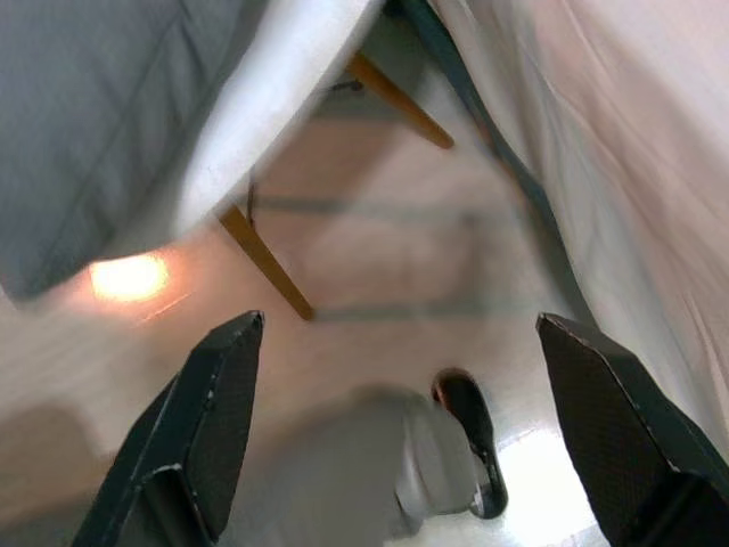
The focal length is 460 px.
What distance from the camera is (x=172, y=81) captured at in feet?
0.98

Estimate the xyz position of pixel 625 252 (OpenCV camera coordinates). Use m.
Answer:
(0.182, -0.011, 0.321)

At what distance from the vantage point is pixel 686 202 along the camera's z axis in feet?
0.81

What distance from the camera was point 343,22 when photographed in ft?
1.22

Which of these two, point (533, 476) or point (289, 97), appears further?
point (533, 476)

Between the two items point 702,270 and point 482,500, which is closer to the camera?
point 702,270

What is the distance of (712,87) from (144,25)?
1.019 ft

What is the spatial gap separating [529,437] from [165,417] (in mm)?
651

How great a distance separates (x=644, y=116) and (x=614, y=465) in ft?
0.81

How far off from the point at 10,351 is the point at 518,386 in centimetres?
94.7

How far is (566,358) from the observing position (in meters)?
0.10

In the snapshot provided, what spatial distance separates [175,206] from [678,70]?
340 mm

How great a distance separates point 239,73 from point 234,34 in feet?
0.09

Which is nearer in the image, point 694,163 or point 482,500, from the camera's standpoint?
point 694,163

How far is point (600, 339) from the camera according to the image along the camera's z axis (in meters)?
0.09

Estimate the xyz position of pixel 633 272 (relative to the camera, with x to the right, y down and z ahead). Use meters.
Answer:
(0.188, 0.003, 0.321)

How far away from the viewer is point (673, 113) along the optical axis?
0.813 ft

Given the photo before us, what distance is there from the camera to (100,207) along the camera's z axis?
0.26 meters

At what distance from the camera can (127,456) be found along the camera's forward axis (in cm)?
6.7

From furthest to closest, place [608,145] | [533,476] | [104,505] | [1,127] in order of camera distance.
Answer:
[533,476] → [608,145] → [1,127] → [104,505]

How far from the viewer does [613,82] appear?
0.27 metres

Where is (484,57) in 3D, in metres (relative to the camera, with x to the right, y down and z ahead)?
(0.105, -0.185, 0.404)

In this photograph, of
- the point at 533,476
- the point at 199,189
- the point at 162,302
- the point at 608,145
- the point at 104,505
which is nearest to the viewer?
the point at 104,505
